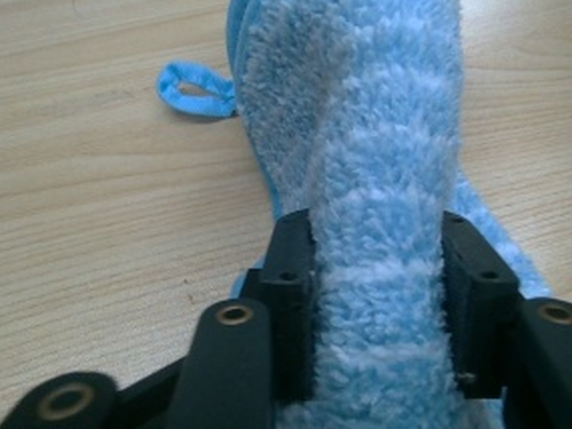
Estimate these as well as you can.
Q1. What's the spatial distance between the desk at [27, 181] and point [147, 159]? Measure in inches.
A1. 1.8 inches.

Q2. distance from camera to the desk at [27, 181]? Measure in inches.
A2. 6.7 inches.

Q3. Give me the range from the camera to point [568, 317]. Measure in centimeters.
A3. 6.6 centimeters.

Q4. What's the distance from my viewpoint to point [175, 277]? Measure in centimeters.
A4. 14.6 centimeters.

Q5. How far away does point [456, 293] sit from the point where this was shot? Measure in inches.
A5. 3.0 inches.

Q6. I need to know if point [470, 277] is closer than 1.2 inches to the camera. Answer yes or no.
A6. No.

